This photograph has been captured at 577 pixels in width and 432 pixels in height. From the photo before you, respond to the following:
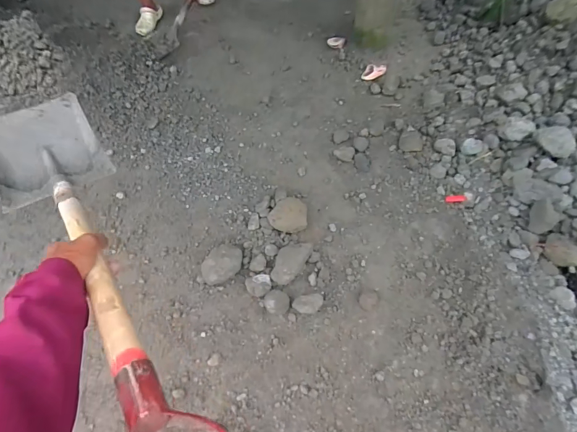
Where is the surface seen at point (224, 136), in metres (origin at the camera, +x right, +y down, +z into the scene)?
(-0.310, -0.385, 1.745)

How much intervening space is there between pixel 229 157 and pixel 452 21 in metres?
1.747

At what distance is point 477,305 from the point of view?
4.158 feet

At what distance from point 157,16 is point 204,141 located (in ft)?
3.850

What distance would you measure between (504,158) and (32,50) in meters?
1.676

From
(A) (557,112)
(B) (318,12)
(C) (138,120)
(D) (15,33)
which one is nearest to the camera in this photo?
(D) (15,33)

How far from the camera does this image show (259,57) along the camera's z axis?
211.3 cm

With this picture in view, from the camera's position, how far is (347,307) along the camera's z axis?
132.8 centimetres

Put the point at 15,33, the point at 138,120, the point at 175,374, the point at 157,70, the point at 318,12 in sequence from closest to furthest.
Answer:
the point at 15,33 → the point at 175,374 → the point at 138,120 → the point at 157,70 → the point at 318,12

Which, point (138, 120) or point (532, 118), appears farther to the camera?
point (138, 120)

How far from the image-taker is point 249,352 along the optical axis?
4.040 feet

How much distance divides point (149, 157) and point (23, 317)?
146.4 centimetres

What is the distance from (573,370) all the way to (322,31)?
6.862ft

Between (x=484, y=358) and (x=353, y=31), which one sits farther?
(x=353, y=31)

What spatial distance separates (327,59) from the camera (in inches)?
82.82

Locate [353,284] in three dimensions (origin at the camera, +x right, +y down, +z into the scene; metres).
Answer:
(0.248, 0.259, 1.366)

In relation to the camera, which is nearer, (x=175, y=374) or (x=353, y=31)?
(x=175, y=374)

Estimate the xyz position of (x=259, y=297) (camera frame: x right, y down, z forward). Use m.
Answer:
(-0.107, 0.297, 1.313)

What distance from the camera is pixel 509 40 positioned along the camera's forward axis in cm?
196.1

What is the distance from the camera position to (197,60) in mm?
2084

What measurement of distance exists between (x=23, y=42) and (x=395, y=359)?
56.83 inches

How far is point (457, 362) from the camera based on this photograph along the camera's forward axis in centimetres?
122.2

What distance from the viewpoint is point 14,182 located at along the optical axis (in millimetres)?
814
